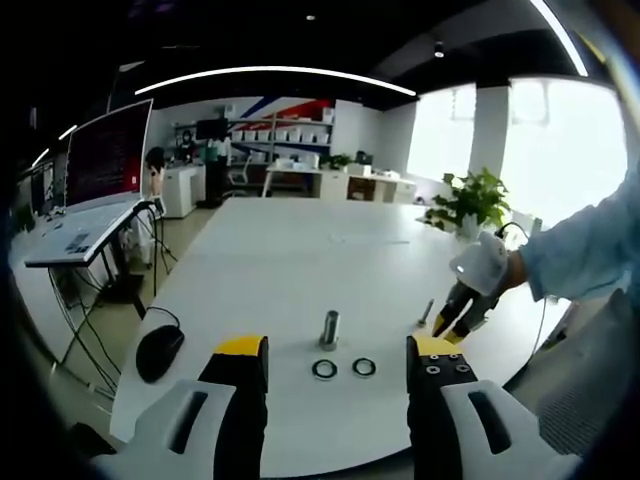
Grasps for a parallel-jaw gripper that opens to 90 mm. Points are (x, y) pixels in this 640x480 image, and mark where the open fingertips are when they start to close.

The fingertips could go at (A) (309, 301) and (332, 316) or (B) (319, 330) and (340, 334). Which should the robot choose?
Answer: B

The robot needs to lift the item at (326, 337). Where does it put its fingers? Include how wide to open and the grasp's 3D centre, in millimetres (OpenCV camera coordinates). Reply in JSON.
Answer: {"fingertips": [[320, 323], [340, 335]], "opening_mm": 35, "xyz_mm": [-5, 125, 290]}

